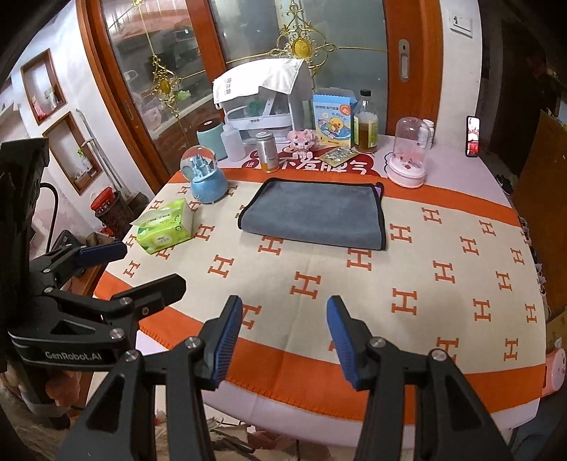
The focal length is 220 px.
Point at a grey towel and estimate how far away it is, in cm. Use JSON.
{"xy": [325, 213], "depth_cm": 45.4}
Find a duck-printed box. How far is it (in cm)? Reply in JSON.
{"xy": [333, 104], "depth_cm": 53.8}
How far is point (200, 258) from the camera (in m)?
0.45
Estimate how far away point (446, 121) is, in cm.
52.9
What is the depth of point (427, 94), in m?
0.49
